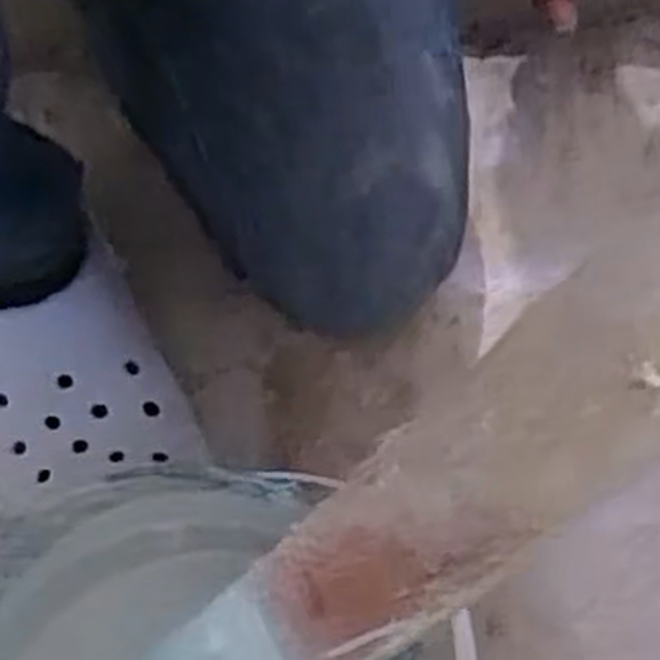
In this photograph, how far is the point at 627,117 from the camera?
708 mm

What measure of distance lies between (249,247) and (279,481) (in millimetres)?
186

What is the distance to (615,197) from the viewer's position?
2.230ft

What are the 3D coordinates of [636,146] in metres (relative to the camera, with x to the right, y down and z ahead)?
(0.186, -0.111, 0.695)

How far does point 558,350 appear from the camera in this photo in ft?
0.954

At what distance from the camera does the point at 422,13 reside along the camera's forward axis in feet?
1.836

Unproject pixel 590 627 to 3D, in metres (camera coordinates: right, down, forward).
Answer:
(0.131, 0.149, 0.557)

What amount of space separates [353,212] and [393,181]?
25mm

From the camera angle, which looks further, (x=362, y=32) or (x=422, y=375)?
(x=422, y=375)

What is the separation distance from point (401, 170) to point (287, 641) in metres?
0.253

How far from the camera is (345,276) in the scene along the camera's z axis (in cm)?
55.0

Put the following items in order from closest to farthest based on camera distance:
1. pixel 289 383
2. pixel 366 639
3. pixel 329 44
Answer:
1. pixel 366 639
2. pixel 329 44
3. pixel 289 383

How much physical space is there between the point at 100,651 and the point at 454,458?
0.214 metres

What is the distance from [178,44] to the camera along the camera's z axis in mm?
520

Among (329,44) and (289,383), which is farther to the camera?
(289,383)

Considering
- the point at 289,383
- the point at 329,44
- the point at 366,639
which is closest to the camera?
the point at 366,639

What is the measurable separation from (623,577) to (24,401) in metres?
0.315

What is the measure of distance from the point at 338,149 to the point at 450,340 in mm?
160

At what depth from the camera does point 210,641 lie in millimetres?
405

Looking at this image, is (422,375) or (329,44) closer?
(329,44)

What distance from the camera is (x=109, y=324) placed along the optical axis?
0.597m

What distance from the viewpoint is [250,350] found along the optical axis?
0.658 m

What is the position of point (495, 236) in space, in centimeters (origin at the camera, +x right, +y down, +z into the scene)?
(9.8, -5.5, 67.6)
